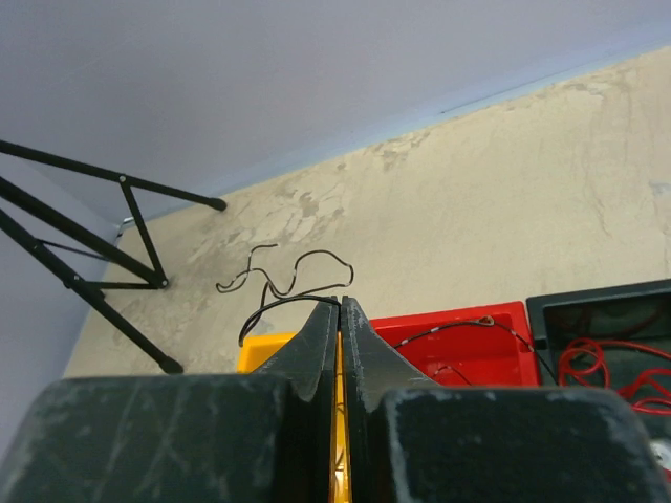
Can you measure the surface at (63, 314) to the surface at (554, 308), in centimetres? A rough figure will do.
74 centimeters.

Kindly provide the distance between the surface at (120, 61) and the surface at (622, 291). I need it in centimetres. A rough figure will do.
59 centimeters.

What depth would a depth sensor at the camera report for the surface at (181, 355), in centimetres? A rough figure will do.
51 centimeters.

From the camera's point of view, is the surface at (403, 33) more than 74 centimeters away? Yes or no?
No.

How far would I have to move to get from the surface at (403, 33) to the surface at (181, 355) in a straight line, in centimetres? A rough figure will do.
47 centimeters.

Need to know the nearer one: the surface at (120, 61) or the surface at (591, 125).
The surface at (591, 125).

